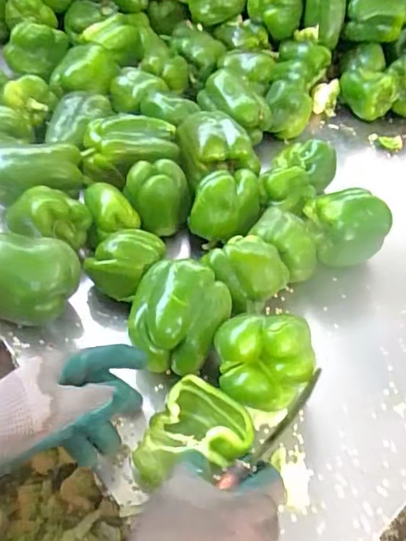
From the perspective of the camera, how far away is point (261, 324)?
438 mm

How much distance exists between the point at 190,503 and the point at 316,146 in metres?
0.52

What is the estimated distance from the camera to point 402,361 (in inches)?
21.64

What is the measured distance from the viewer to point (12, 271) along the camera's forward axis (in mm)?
469

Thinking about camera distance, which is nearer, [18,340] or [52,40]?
[18,340]

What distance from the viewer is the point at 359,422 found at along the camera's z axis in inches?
19.57

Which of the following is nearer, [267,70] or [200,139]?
[200,139]

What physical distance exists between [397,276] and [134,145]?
373 mm

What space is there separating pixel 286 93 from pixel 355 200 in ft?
0.94

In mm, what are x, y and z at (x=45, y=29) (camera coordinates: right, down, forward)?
(-252, -385, 801)

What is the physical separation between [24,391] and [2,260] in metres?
0.16

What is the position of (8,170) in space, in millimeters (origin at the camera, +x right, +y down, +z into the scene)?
(-229, -118, 583)

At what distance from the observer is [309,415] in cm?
49.6

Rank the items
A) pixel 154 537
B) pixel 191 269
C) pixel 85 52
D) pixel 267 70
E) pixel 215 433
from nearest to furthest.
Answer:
pixel 154 537, pixel 215 433, pixel 191 269, pixel 85 52, pixel 267 70

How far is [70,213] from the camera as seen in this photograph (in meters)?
0.57

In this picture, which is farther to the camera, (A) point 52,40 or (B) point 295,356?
(A) point 52,40

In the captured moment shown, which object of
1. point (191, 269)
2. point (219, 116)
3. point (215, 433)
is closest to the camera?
point (215, 433)

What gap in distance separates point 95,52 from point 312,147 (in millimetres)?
358

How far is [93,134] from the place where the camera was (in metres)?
0.64

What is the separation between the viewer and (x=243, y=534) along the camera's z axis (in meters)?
0.32

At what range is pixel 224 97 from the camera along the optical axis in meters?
0.76

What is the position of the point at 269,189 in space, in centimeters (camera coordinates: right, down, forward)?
(8.5, -10.4, 64.7)

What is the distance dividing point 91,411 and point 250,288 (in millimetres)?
224
